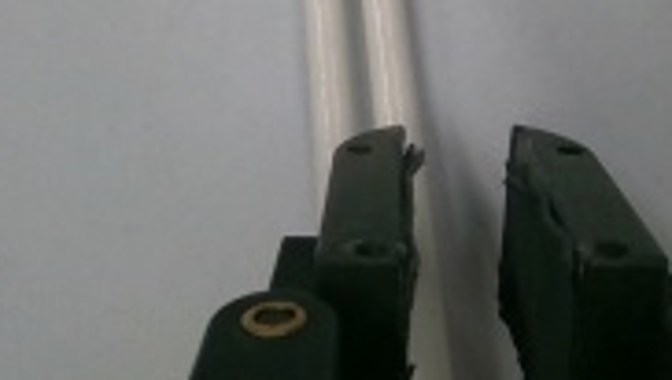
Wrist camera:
Depth estimate for the point at column 35, row 223, please. [inches] Approximately 4.9 inches.
Tell me how far it is between the point at column 415, row 23 and the point at column 35, row 223. [inches] Approximately 2.6 inches.
Tell me the distance from the camera to the point at column 20, row 20. [inches] Approximately 5.0 inches.
